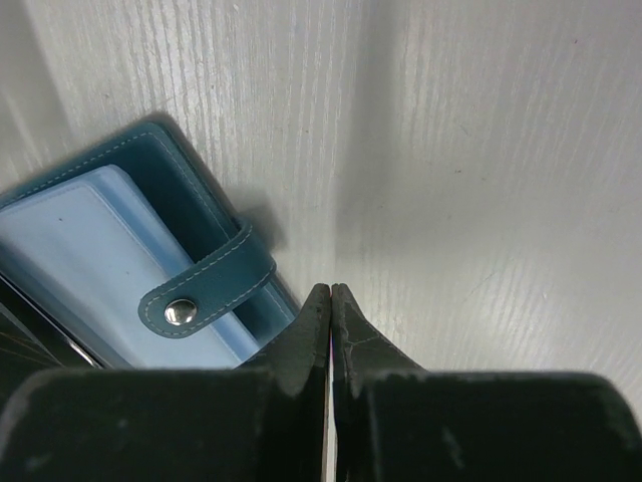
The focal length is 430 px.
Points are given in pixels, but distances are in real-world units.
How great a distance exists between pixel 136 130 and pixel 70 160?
2.7 centimetres

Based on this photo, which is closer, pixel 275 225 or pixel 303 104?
pixel 303 104

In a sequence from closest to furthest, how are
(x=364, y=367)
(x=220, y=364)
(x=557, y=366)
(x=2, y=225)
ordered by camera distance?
(x=364, y=367)
(x=2, y=225)
(x=220, y=364)
(x=557, y=366)

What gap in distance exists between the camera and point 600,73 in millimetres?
125

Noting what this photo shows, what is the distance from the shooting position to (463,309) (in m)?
0.181

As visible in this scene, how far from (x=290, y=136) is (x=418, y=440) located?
0.392ft

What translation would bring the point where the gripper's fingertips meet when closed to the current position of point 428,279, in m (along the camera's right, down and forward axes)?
(0.040, -0.002, 0.023)

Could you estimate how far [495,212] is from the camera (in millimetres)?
153

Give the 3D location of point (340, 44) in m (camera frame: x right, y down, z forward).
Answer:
(0.006, -0.056, 0.123)

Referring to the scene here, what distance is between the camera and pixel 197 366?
0.180 meters

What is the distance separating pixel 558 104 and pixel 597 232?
0.056 metres

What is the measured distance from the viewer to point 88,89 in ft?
0.433

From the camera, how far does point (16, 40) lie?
0.125m

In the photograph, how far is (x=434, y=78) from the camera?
5.03 inches

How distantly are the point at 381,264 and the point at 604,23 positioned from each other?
0.102m

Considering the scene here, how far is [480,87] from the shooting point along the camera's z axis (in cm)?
12.9

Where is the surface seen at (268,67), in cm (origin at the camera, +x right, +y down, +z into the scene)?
(-1.5, -5.1, 12.7)

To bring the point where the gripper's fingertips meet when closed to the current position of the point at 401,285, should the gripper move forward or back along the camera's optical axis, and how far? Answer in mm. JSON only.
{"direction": "forward", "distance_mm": 24}

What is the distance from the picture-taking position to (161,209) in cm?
14.2

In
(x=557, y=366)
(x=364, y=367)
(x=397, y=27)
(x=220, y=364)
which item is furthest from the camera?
(x=557, y=366)

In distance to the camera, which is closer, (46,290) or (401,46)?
(401,46)

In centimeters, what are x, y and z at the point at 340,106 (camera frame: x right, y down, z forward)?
(0.6, -4.1, 13.3)

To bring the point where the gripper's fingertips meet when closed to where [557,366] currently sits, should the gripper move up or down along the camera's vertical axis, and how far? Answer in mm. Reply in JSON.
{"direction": "down", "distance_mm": 42}

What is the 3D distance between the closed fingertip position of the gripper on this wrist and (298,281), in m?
0.027

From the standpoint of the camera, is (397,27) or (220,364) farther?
(220,364)

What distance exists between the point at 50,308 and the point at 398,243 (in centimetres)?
13.3

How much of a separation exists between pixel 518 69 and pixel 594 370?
0.154 m
